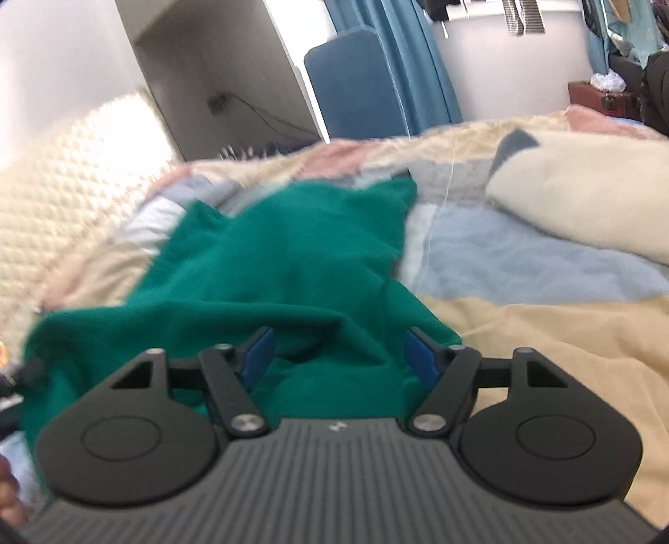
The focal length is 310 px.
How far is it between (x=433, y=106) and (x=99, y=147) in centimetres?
212.5

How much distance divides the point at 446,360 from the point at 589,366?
5.53 inches

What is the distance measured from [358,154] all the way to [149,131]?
40.03 inches

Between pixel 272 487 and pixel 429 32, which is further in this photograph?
pixel 429 32

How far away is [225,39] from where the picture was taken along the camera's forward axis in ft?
4.052

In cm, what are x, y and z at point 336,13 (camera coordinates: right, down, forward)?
(-1.7, -186.7, 175.6)

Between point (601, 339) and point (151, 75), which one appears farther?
point (151, 75)

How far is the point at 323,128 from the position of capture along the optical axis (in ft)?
4.946

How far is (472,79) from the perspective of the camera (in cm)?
187.6

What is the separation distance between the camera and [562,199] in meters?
0.262

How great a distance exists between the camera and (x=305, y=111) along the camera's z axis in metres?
1.443

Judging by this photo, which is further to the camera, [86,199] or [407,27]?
[407,27]

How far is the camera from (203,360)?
83 mm

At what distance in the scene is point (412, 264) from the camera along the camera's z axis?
300 millimetres

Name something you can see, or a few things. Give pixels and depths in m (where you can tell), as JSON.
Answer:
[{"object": "quilted cream headboard", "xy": [62, 176]}, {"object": "quilt", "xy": [543, 334], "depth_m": 0.180}]

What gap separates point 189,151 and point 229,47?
61.5cm

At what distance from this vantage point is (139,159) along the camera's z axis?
1036mm

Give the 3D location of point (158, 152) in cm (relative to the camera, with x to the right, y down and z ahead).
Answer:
(-77.7, -48.5, 112.0)
